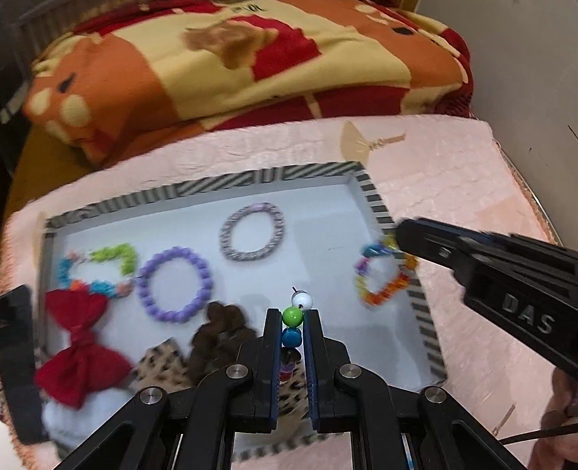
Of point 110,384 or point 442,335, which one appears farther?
point 442,335

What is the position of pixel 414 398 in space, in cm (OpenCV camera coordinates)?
(3.6, 4.7, 6.4)

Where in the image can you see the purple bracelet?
[174,284]

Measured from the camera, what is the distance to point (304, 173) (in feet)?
0.873

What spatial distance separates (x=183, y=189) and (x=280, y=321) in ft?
0.576

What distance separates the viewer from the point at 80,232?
0.227 metres

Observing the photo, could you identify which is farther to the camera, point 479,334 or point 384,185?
point 384,185

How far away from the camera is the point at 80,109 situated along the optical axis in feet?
0.614

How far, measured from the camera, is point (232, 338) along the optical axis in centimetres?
19.0

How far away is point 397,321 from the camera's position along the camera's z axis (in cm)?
23.1

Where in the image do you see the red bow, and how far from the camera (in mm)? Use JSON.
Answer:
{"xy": [79, 354], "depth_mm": 154}

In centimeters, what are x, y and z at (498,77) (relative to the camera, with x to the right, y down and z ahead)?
(41.3, -32.4, 36.9)

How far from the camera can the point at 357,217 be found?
0.278 meters

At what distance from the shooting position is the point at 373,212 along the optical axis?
263 mm

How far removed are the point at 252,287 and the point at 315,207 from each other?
10.2 centimetres

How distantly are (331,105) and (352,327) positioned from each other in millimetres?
262

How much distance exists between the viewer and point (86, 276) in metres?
0.210

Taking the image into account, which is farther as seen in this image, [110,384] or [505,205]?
[505,205]

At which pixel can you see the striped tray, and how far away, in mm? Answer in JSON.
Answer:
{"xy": [422, 314], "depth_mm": 207}

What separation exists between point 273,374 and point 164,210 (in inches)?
8.62
